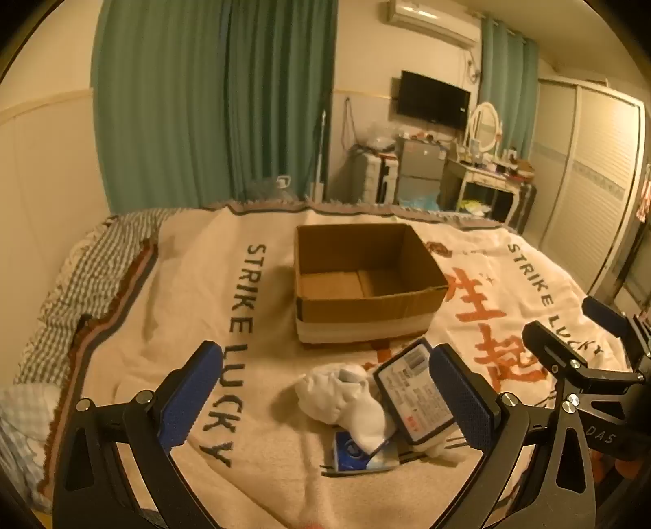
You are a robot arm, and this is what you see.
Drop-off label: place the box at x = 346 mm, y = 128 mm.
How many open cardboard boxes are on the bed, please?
There is one open cardboard box on the bed.
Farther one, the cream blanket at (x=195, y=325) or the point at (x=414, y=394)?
The cream blanket
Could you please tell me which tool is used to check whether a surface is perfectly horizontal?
A spirit level.
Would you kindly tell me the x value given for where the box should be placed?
The x value given is 346 mm.
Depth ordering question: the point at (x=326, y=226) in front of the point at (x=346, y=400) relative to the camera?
No
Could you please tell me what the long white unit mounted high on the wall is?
An air conditioner.
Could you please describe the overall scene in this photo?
A bedroom is seen past dark gripper jaws, with a cream blanket printed with lettering spread over the bed. An open cardboard box and a few small items, including a crumpled white one, lie on the blanket. Green curtains, a wall-mounted screen, an air conditioner and a white wardrobe are in the background.
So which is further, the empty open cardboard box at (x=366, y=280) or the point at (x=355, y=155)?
The point at (x=355, y=155)
